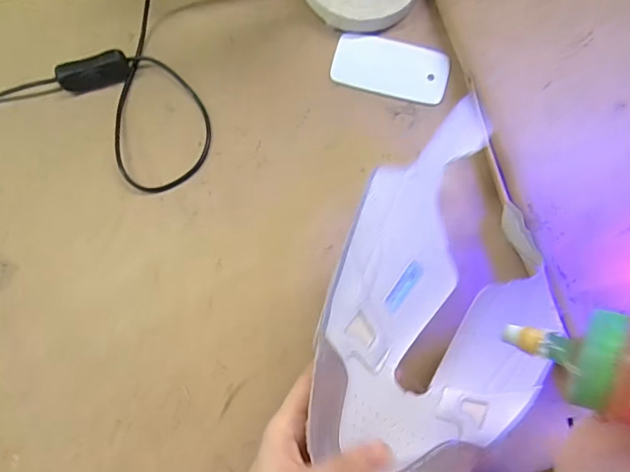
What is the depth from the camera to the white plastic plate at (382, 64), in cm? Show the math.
Edges: (333, 55), (447, 83)
Actual size parallel to the image plane ≈ 10.9 cm
Size in the image = sqrt((447 - 333)^2 + (83 - 55)^2) = 117 px
Focal length ≈ 460 px
Distance from the camera = focal length * actual size / size in the image = 460 * 10.9 / 117 = 42.9 cm
